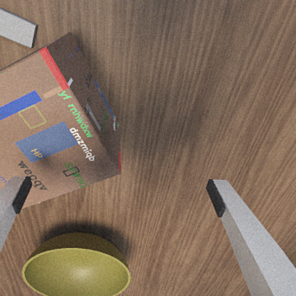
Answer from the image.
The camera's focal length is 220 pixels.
[request] In which direction and by how much should the end effector translate sideways to align with the box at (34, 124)? Tell me briefly.
[reply] Should be 1.9 inches to the left.
[request] how far is the hand from the bowl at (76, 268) at the finger tips
Tell me briefly.
[reply] The fingertips are 10.9 inches from the bowl.
